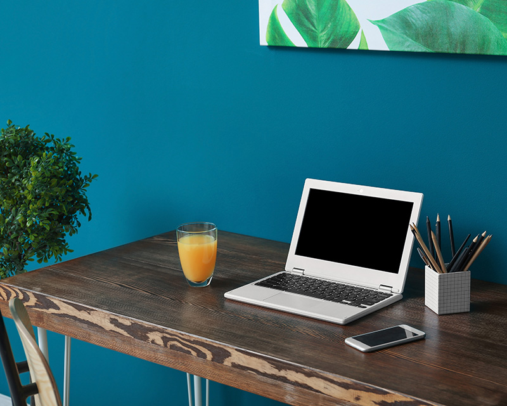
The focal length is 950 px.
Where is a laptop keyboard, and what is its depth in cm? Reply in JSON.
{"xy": [325, 290], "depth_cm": 175.3}
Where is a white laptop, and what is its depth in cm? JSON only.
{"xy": [341, 253], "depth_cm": 182.2}
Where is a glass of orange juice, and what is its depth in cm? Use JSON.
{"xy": [197, 252], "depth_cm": 177.9}
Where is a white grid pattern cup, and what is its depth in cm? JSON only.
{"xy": [447, 292], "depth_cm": 165.0}
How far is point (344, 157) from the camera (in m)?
1.99
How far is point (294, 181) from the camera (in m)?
2.08
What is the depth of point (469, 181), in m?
1.85
